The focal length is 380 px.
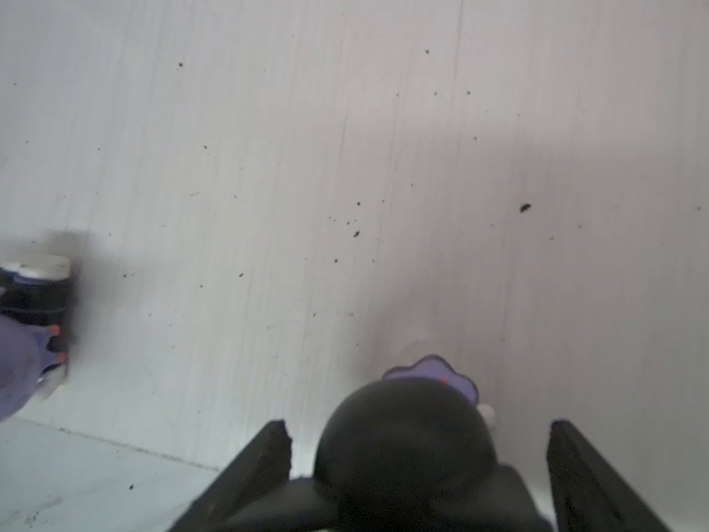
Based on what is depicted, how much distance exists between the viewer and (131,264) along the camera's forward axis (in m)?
0.151

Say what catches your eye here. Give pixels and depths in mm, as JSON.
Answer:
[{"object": "black-headed figurine", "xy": [403, 462], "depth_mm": 71}]

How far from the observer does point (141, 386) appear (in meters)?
0.149

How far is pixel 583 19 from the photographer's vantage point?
102 millimetres

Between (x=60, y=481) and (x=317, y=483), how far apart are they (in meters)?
0.233

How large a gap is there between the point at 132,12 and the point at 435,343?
0.161 metres

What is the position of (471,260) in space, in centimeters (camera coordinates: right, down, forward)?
(3.7, -0.2, 11.4)

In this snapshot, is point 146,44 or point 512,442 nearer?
point 512,442

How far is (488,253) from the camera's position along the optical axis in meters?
0.112

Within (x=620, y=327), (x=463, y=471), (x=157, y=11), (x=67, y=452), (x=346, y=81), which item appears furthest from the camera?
(x=67, y=452)

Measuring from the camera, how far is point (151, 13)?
149 mm

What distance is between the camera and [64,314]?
159 mm

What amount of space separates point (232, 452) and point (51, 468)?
0.167 meters

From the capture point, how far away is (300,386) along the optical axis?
0.131 meters

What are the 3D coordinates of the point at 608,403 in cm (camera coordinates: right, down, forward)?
(7.3, 3.7, 10.3)

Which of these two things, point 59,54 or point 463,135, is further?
point 59,54

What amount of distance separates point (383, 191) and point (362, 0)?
0.206 feet

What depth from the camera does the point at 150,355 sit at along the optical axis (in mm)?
148
